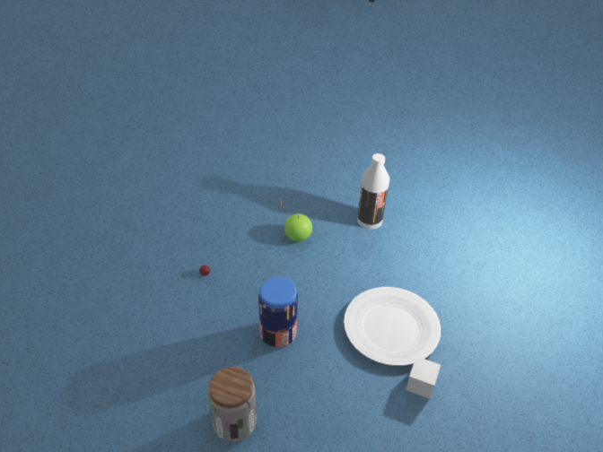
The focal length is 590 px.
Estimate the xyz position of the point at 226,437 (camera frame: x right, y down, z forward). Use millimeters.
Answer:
(-139, 394, 1112)

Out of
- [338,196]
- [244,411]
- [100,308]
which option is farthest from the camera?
[338,196]

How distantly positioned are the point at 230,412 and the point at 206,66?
4.743 ft

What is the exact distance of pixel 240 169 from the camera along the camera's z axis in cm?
172.8

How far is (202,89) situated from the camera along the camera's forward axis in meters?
2.044

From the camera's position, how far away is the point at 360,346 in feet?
4.167

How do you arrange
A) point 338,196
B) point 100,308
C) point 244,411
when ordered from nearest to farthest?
point 244,411
point 100,308
point 338,196

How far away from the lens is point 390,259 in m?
1.482

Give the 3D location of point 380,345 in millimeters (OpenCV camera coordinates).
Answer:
(173, 261, 1288)

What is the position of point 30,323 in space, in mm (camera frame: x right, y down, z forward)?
(-589, 212, 1316)

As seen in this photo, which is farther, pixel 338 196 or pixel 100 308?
pixel 338 196

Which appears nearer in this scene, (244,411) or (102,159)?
(244,411)

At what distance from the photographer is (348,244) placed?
151.8 cm

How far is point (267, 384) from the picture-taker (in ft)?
3.995

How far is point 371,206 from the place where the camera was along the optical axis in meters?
1.509

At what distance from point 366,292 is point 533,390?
1.358ft

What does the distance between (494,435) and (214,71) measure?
1543mm

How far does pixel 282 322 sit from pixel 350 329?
0.172 meters

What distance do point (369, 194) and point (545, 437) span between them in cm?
67.5

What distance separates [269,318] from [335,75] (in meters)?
1.197

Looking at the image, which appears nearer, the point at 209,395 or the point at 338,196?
the point at 209,395

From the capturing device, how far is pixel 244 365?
49.19 inches

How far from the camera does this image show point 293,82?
210.0 centimetres
